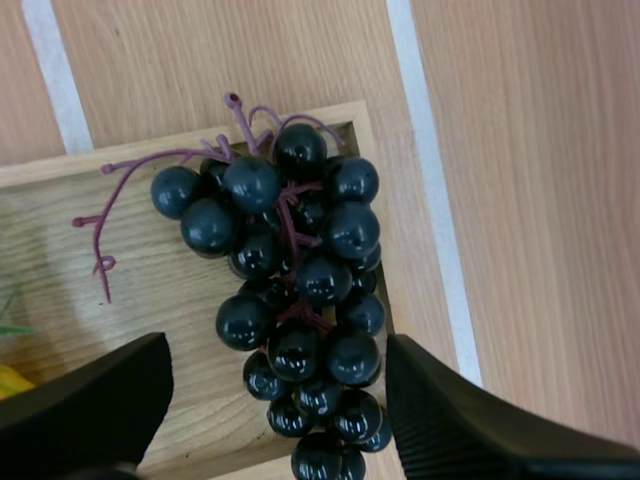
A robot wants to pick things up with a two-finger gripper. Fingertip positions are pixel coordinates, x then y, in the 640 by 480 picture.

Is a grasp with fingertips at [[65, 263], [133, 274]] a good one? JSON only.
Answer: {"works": false, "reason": "slips"}

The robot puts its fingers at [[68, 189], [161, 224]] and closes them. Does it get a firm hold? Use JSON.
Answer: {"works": false, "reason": "blocked"}

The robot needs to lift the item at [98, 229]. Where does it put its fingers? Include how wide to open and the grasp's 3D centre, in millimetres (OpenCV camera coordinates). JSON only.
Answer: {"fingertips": [[74, 222], [133, 244]], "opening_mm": 26, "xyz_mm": [-96, -4, 170]}

